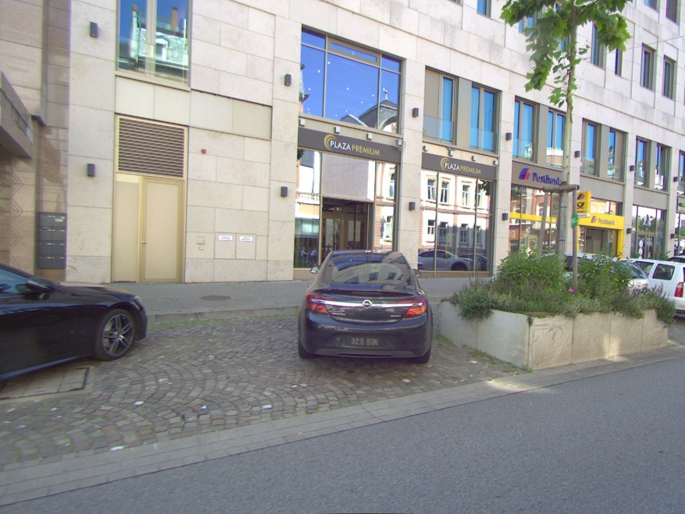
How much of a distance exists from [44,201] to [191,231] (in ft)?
11.2

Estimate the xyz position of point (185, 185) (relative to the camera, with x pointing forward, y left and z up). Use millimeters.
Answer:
(12025, 4335, 1899)

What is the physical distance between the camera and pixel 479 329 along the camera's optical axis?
21.1 feet

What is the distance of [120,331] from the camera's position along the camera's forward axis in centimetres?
590

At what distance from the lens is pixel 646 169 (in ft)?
76.4

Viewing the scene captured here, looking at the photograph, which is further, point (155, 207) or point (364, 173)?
point (364, 173)

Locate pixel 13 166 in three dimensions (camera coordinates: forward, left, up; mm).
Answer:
(10299, 7587, 2008)

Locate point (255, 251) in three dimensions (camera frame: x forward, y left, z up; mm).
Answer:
(12982, 2603, 171)

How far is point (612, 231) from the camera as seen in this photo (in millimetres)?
22373

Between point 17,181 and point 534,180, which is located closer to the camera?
point 17,181

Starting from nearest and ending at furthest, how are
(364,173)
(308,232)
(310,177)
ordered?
1. (308,232)
2. (364,173)
3. (310,177)

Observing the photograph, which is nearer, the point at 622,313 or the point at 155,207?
the point at 622,313

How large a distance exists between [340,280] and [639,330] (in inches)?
225

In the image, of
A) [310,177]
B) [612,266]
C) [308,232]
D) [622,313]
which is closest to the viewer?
[622,313]

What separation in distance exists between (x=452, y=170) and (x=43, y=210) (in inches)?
524

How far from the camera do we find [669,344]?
741 centimetres

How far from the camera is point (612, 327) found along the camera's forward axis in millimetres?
6654

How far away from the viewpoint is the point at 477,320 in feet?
21.2

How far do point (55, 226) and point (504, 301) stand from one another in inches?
427

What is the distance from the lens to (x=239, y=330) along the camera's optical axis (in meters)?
7.25

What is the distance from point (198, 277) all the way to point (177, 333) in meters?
5.48

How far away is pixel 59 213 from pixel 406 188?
34.4 feet

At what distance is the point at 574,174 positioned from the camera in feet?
65.7
